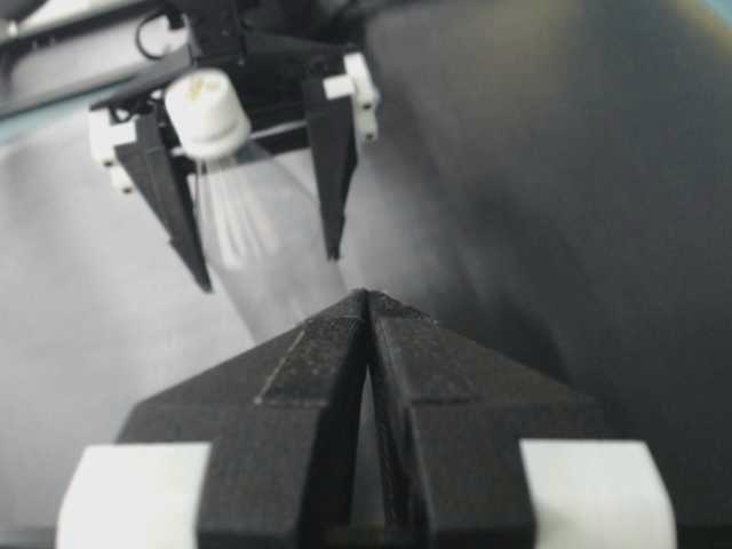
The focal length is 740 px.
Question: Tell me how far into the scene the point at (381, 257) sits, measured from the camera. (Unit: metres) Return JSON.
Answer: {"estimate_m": 0.531}

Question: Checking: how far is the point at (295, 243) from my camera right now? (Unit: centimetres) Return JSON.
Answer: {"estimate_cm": 38.8}

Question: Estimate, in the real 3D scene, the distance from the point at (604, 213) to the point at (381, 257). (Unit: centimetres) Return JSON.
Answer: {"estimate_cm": 15.5}

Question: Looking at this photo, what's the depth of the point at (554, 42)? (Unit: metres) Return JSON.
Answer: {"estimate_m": 0.645}

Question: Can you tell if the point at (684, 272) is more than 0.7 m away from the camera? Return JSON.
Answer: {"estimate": false}

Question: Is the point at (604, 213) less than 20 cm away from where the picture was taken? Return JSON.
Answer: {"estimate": false}

